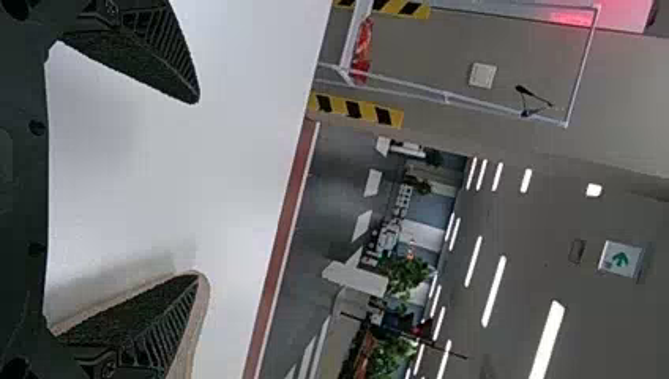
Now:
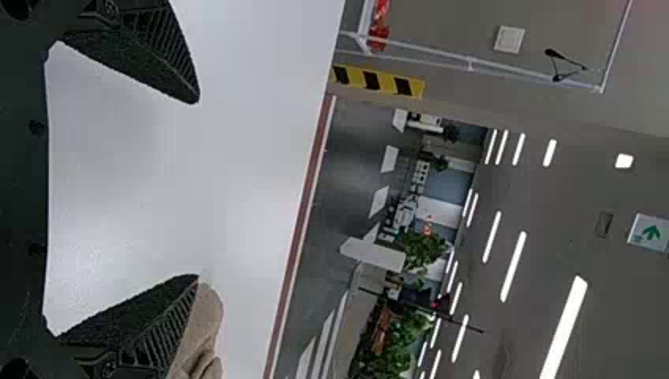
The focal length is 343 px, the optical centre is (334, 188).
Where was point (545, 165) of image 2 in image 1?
[522, 191]
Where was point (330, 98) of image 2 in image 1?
[314, 125]
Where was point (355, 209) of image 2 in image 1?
[338, 233]
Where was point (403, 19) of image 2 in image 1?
[383, 53]
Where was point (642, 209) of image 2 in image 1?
[612, 236]
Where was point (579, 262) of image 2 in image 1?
[557, 287]
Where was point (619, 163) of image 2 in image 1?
[589, 192]
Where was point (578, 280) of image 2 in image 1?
[555, 305]
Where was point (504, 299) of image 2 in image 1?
[485, 324]
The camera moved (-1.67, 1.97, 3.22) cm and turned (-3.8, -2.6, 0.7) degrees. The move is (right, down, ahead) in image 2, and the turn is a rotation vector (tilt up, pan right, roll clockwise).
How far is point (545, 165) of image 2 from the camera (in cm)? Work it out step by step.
Same point in image 1: (522, 191)
Lens distortion: small
Corrected for the turn = (522, 191) rotated by (3.8, 2.6, -0.7) degrees = (543, 166)
Disparity in x = 543 - 545 = -2 px, too small to triangulate
Depth ≈ 557.4 cm
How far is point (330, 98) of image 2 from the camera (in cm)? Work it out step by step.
Same point in image 1: (314, 125)
Lens distortion: small
Corrected for the turn = (314, 125) rotated by (3.8, 2.6, -0.7) degrees = (328, 101)
Disparity in y = 101 - 98 = 3 px, too small to triangulate
Depth ≈ 290.8 cm
